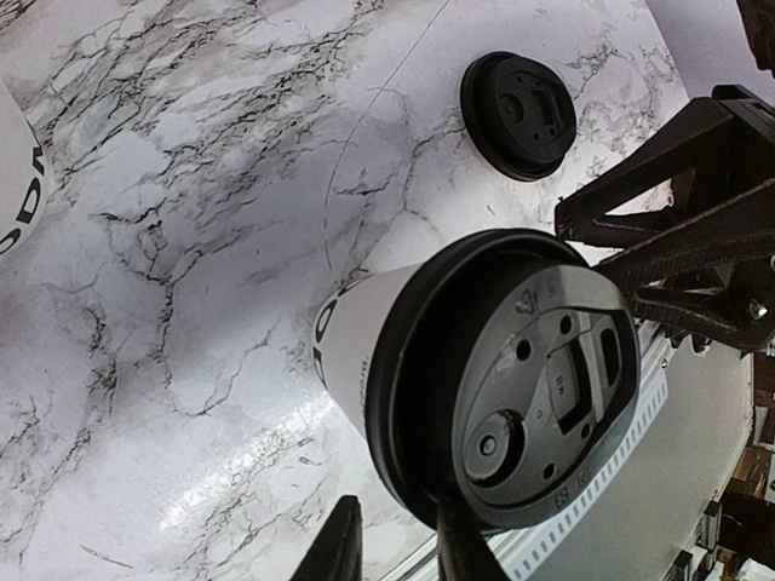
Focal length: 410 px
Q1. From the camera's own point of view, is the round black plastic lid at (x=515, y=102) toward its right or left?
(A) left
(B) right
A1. B

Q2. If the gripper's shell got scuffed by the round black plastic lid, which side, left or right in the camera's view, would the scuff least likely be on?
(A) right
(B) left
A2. B

